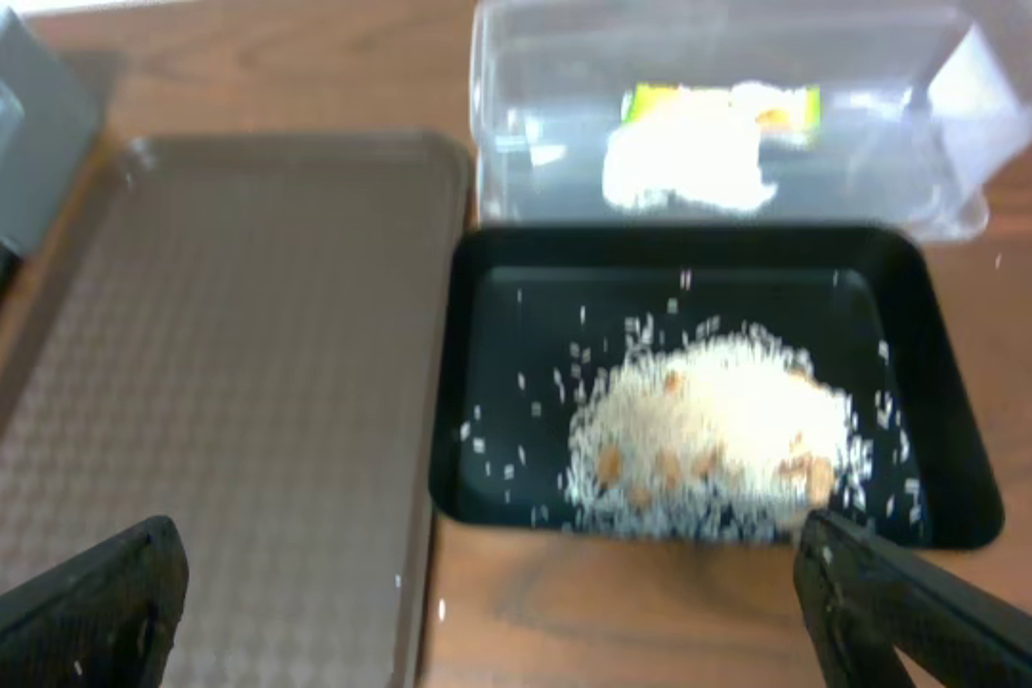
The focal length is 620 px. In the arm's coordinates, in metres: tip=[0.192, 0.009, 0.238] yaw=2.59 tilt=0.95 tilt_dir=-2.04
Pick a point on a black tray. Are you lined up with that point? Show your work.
Black tray: at (830, 283)
Where the gripper would land if it went straight down: (534, 655)
Gap right in the image ≈ 0.194 m
Gap up in the image ≈ 0.208 m
Image right, in the arm's axes = (cos(yaw), sin(yaw)) = (cos(2.59), sin(2.59)) = (-0.852, 0.524)
Image up, in the arm's axes = (-sin(yaw), cos(yaw)) = (-0.524, -0.852)
Move = gap right × image right + gap up × image up = 0.194 × (-0.852, 0.524) + 0.208 × (-0.524, -0.852) = (-0.274, -0.076) m
Goal = tip + move = (0.192, 0.009) + (-0.274, -0.076) = (-0.082, -0.067) m
Distance to move = √((-0.274)² + (-0.076)²) = 0.284 m
Lined up (within 0.02 m)? 0.284 ≥ 0.02, so no
